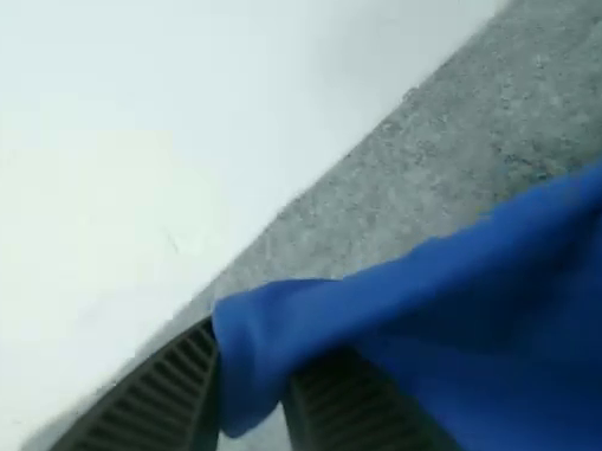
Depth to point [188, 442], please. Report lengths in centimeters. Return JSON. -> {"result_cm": 8.8}
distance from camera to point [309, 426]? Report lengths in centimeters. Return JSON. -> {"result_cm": 9.3}
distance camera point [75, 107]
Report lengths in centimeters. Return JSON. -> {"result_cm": 28.1}
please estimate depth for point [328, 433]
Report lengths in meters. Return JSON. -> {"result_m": 0.091}
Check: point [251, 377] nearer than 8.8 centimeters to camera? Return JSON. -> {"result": false}
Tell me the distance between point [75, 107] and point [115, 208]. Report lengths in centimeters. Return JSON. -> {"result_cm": 7.5}
